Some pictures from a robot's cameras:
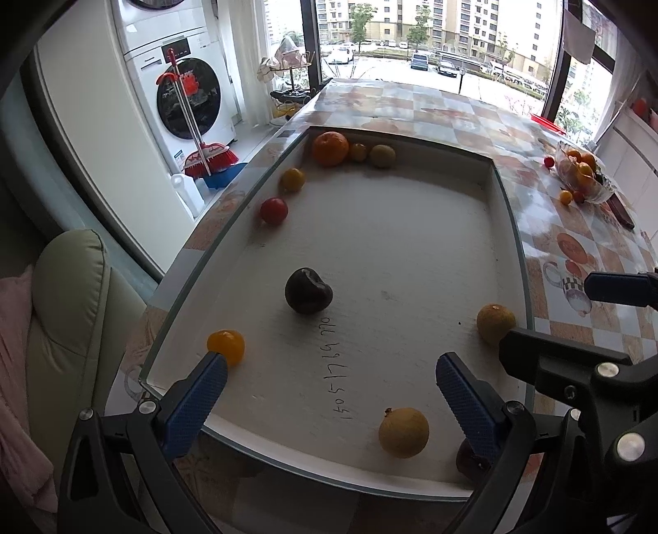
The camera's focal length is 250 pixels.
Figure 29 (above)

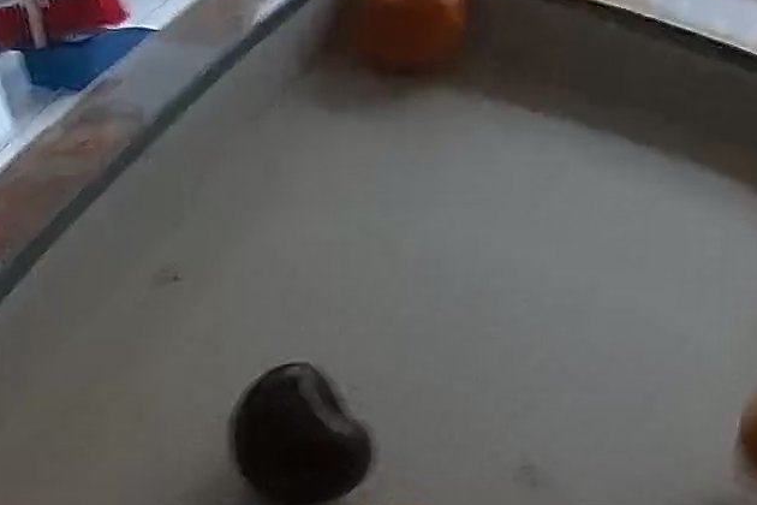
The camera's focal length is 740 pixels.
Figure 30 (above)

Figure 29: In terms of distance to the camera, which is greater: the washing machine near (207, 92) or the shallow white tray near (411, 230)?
washing machine
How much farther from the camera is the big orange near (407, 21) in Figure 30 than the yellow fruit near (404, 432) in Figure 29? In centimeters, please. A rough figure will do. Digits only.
14
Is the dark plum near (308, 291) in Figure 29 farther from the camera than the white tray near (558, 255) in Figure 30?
No.
